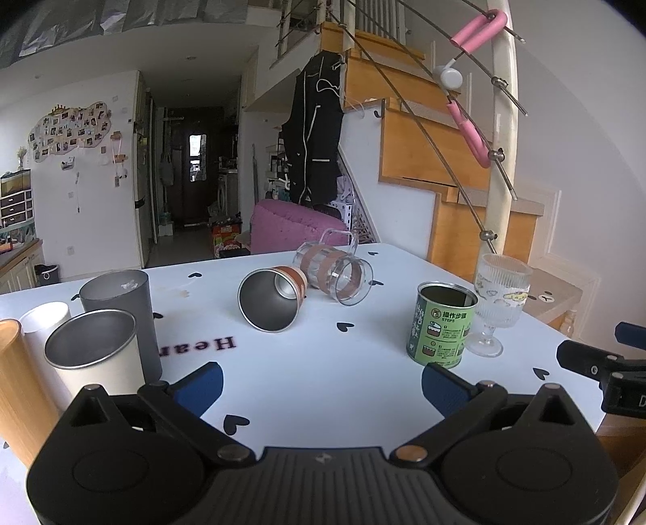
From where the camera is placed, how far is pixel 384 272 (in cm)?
63.2

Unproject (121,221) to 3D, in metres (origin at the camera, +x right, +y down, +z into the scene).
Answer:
(-1.887, -0.676, 2.306)

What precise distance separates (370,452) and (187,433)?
0.04 m

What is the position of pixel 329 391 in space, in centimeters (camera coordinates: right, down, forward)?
(0.7, 10.1, 29.9)

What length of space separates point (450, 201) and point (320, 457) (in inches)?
27.23

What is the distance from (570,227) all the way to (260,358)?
1091 millimetres

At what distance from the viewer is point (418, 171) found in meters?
0.86

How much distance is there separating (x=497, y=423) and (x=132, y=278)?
0.32 meters

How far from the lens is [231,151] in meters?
4.00

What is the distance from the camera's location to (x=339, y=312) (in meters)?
0.46

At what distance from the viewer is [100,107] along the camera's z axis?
176.1 cm

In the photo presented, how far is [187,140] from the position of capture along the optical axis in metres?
3.80

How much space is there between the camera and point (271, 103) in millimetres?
1976

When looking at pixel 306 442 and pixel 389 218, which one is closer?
pixel 306 442

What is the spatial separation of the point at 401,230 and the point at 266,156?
205.3 centimetres

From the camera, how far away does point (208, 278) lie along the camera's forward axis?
562mm

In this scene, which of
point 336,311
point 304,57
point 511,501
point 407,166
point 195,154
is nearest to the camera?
point 511,501

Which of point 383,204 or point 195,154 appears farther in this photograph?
point 195,154

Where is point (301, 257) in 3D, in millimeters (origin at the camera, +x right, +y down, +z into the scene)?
(-37, -63, 518)

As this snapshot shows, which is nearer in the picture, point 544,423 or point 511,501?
point 511,501

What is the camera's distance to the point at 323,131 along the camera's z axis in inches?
40.58

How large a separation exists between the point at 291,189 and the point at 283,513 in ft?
4.65

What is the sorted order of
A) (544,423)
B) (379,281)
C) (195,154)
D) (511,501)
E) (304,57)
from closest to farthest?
(511,501), (544,423), (379,281), (304,57), (195,154)
